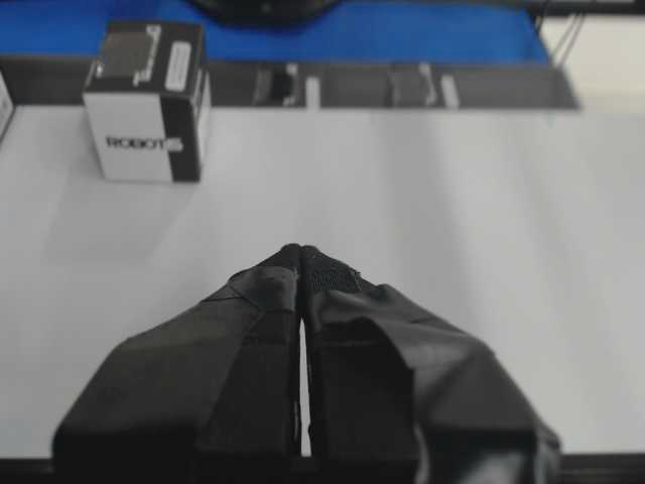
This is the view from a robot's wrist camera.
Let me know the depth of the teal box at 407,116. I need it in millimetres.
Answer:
I don't see any teal box in this image.
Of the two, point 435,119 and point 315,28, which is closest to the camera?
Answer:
Point 435,119
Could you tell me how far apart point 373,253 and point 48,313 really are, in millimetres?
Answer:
143 mm
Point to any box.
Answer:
146,102
